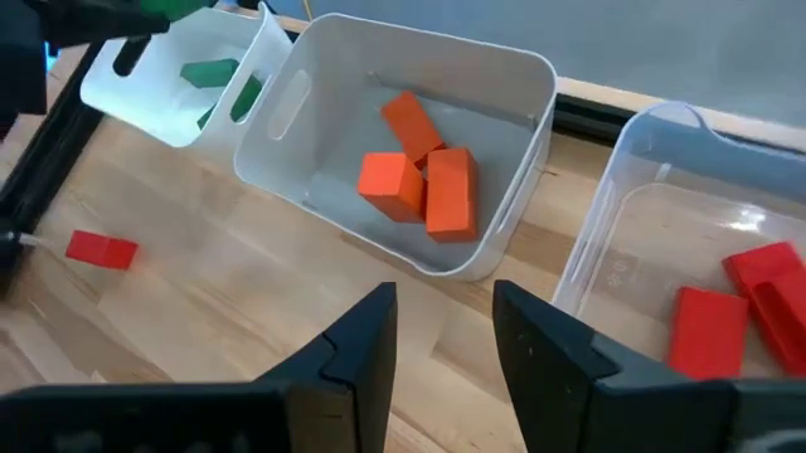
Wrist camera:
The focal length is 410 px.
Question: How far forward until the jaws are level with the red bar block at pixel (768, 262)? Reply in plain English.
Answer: The approach-axis offset between the TCP and the red bar block at pixel (768, 262) is 10.2 cm.

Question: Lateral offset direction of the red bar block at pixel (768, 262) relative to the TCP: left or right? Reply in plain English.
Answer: The lateral correction needed for the red bar block at pixel (768, 262) is to the right.

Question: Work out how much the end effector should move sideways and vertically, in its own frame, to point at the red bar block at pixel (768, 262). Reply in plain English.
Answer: To line the gripper up with the red bar block at pixel (768, 262) in its own frame, it should move 18.3 cm to the right and 3.8 cm down.

